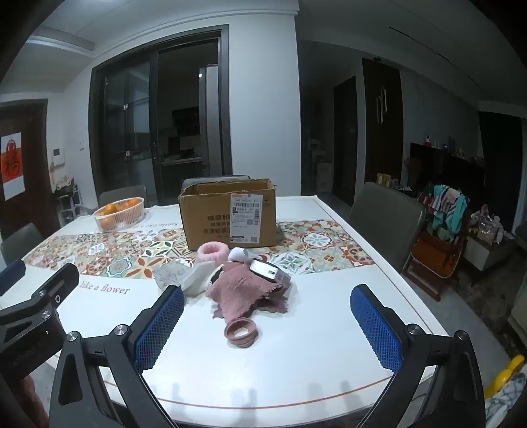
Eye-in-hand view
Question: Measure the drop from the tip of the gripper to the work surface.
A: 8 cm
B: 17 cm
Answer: B

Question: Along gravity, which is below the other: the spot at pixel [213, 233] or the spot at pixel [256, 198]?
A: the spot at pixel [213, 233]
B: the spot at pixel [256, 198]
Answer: A

